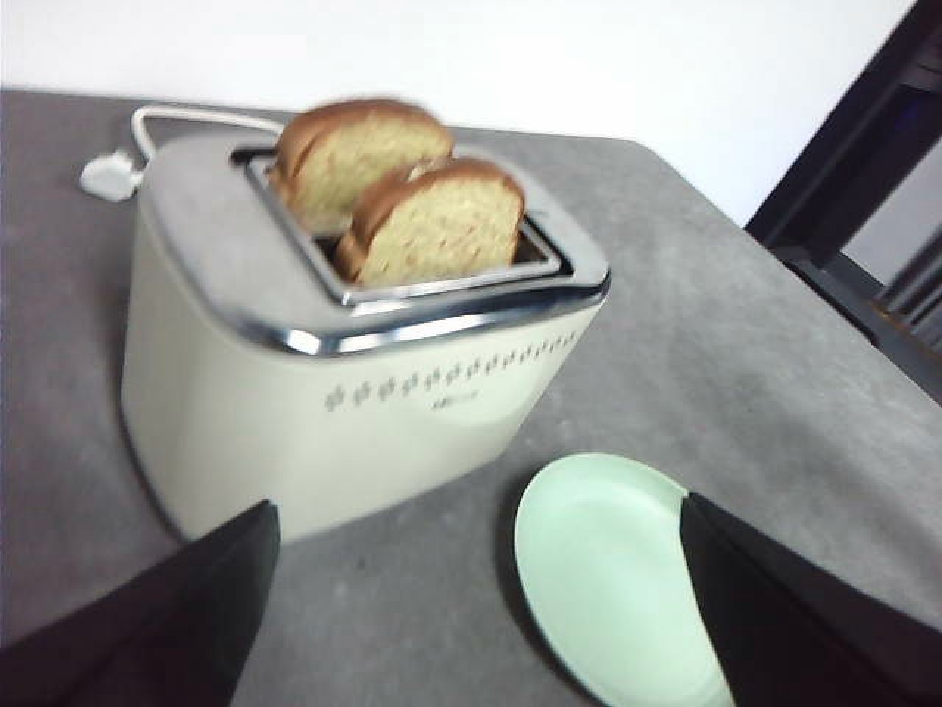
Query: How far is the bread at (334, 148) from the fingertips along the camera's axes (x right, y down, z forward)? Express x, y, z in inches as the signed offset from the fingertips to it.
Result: (-2.9, -5.2, 8.2)
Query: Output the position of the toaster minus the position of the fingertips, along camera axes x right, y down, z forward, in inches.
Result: (-2.9, -0.5, 6.6)
